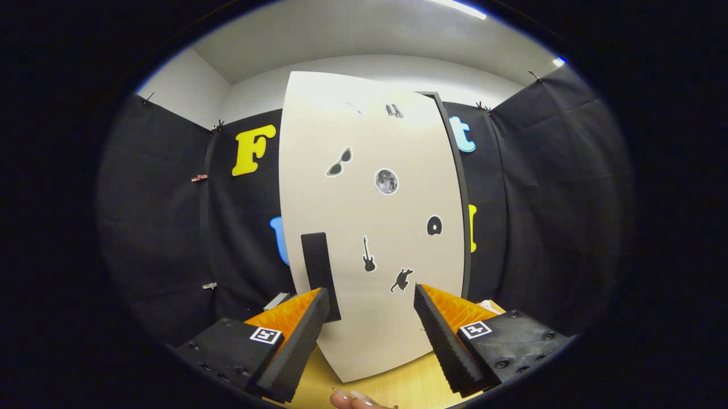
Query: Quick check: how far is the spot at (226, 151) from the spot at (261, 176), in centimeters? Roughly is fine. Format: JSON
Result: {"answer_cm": 36}
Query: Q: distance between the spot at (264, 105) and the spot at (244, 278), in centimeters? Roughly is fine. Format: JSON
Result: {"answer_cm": 122}
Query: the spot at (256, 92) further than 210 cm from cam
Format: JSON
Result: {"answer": false}
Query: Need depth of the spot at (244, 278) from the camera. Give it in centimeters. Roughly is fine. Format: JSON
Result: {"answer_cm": 82}
